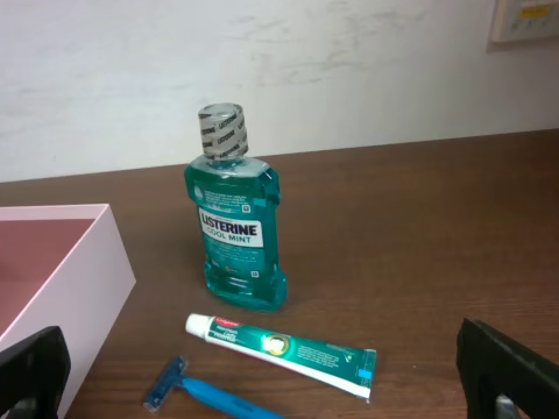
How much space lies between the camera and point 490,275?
35.1 centimetres

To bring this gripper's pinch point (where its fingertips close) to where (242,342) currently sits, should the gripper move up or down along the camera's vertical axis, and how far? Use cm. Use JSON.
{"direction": "down", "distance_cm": 6.6}

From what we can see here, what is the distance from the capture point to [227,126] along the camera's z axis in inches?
9.78

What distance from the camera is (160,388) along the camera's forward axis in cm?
26.8

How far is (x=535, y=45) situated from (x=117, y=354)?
2.134 ft

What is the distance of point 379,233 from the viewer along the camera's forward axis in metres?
0.418

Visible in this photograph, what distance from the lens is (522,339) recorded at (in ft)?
0.959

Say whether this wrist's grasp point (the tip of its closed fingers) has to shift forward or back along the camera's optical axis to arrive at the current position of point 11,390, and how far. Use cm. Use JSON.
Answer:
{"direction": "back", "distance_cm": 2.6}

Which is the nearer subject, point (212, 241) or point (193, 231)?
point (212, 241)

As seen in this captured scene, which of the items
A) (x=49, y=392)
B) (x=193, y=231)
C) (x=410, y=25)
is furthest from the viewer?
(x=410, y=25)

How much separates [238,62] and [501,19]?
1.168 feet

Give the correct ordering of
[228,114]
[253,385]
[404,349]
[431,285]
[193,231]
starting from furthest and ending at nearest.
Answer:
1. [193,231]
2. [431,285]
3. [404,349]
4. [253,385]
5. [228,114]

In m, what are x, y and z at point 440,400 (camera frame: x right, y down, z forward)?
(0.104, 0.125, 0.254)

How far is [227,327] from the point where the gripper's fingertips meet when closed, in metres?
0.209

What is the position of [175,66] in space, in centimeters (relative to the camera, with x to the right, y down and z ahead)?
(-15.4, -21.1, 54.5)

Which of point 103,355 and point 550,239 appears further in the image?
point 550,239

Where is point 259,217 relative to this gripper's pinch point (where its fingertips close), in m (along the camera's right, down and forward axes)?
(-0.007, -0.029, 0.177)

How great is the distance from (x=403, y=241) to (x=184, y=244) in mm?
236

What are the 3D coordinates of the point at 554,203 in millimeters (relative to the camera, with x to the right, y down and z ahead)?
(305, -7, 443)

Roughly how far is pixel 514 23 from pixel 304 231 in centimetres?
40.3

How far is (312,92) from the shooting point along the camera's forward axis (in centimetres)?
57.5

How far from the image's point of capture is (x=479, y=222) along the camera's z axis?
0.420 m

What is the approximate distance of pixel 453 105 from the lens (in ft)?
1.949

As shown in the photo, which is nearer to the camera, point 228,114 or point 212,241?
point 228,114

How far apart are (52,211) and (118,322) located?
118mm

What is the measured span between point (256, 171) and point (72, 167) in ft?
1.626

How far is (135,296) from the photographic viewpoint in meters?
0.355
